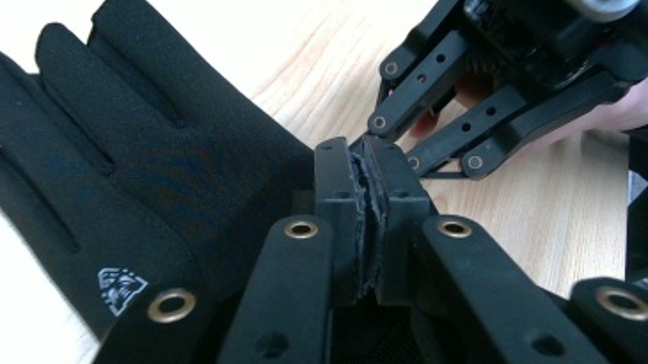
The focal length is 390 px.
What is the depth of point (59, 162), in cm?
15.7
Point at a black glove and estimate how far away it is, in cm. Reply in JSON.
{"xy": [142, 174], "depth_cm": 16.7}
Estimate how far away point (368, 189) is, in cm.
9.7
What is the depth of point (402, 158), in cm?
10.4
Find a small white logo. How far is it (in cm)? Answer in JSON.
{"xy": [121, 284], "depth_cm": 13.3}
